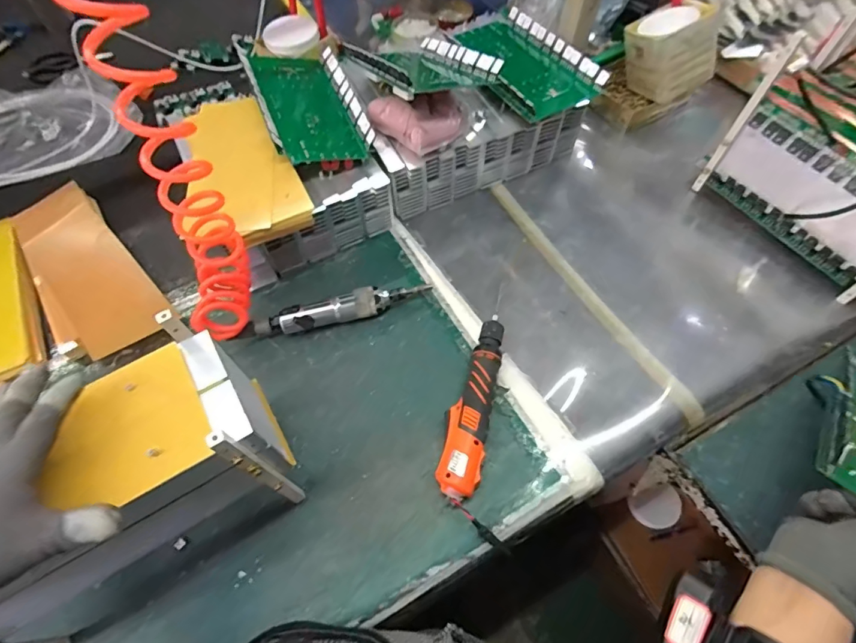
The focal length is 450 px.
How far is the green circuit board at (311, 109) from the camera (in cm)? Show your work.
Opposite edges: (236, 40), (367, 156)
True size parallel to the image plane ≈ 26.8 cm
Size in pixels = sqrt((367 - 236)^2 + (156 - 40)^2) = 175 px
Depth = focal length * true size / size in pixels = 450 * 26.8 / 175 = 68.9 cm
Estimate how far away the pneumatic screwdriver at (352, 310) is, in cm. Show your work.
Opposite edges: (253, 330), (432, 286)
True size parallel to the image plane ≈ 26.2 cm
Size in pixels = sqrt((432 - 253)^2 + (330 - 286)^2) = 184 px
Depth = focal length * true size / size in pixels = 450 * 26.2 / 184 = 64.1 cm
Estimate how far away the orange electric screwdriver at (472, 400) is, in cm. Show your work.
Opposite edges: (492, 319), (453, 500)
True size parallel to the image plane ≈ 23.5 cm
Size in pixels = sqrt((492 - 453)^2 + (500 - 319)^2) = 185 px
Depth = focal length * true size / size in pixels = 450 * 23.5 / 185 = 57.2 cm
